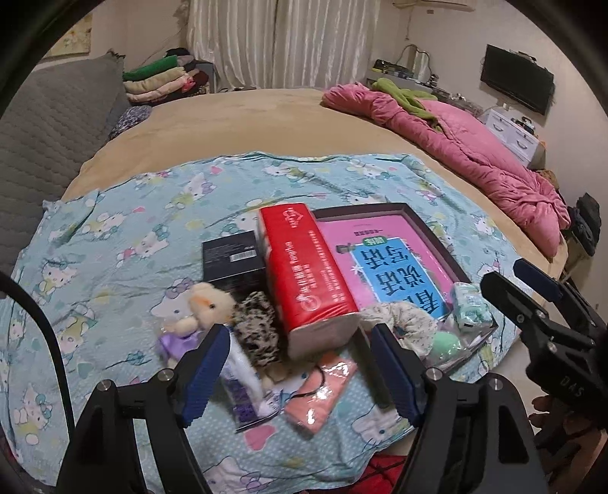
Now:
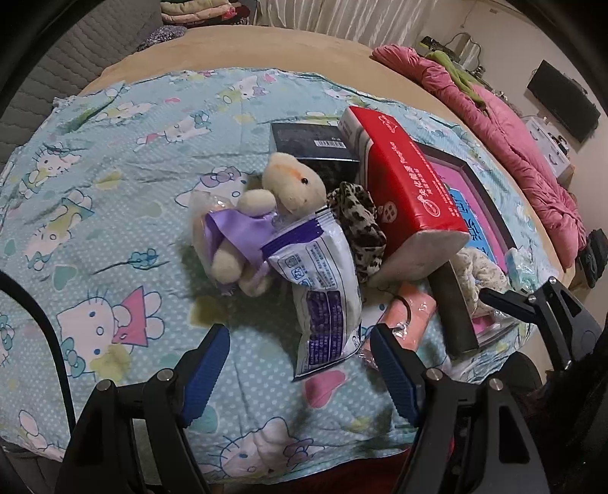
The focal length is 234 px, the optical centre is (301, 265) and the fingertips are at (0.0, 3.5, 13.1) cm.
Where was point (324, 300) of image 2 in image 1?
[233, 384]
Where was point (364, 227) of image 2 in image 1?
[244, 338]
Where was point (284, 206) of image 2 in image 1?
[203, 325]
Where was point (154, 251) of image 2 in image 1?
[142, 352]
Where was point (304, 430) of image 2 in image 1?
[251, 466]
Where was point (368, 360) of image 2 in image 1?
[290, 418]
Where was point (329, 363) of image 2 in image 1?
[256, 420]
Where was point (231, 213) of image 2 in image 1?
[171, 336]
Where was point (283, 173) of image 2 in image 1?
[197, 303]
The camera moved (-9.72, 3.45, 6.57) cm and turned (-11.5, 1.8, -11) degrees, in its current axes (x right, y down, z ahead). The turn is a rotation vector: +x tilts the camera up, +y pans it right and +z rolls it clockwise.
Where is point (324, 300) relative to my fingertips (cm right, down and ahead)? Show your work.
In image 1: (233, 384)
Lens distortion: too large to triangulate
Estimated depth ≈ 13.4 cm
Right of the camera = (x - centre x) · depth / focal length = (324 - 301) · 13.4 / 234 = 1.3 cm
Down from the camera = (y - centre y) · depth / focal length = (300 - 265) · 13.4 / 234 = 2.0 cm
Offset = (right, down, depth) - fingertips = (1.3, 2.0, 13.4) - (0.0, 3.5, 13.1) = (1.3, -1.5, 0.3) cm
Between the fingers? maybe
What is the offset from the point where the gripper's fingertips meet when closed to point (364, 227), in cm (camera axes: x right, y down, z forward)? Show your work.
In image 1: (244, 338)
Lens distortion: small
With the camera's turn undone = (244, 338) rotated by (11.5, -1.8, 11) degrees = (230, 277)
Shift in x = 230 - 364 = -134 px
Pixels from centre = 230 - 301 = -71 px
Depth = (focal length · move right - pixels from centre · move ahead) / shift = (234 · (-9.72) - (-71) · 6.57) / (-134) = (-2274.48 - (-466.47)) / (-134) = -1808.01 / (-134) = 13.5 cm
Right of the camera ≈ 3.7 cm
Down from the camera ≈ -2.3 cm
Offset = (right, down, depth) - fingertips = (3.7, -2.3, 13.5) - (0.0, 3.5, 13.1) = (3.7, -5.8, 0.4) cm
Between the fingers? no
